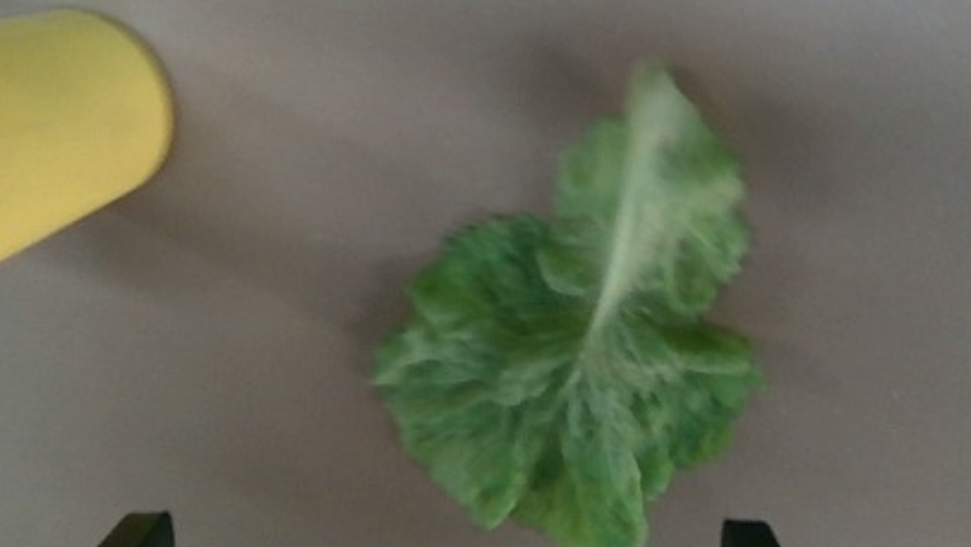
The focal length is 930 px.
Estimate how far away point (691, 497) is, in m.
0.321
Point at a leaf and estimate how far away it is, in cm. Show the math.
Position in the image: (555, 377)
Endpoints: (499, 219), (713, 456)
Size in pixels = √((713 − 499)² + (456 − 219)²) = 319 px
Real size ≈ 10.7 cm
Distance = focal length × real size ÷ size in pixels = 930 × 10.7 ÷ 319 = 31.2 cm
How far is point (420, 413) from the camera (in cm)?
32.1
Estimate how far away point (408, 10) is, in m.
0.285
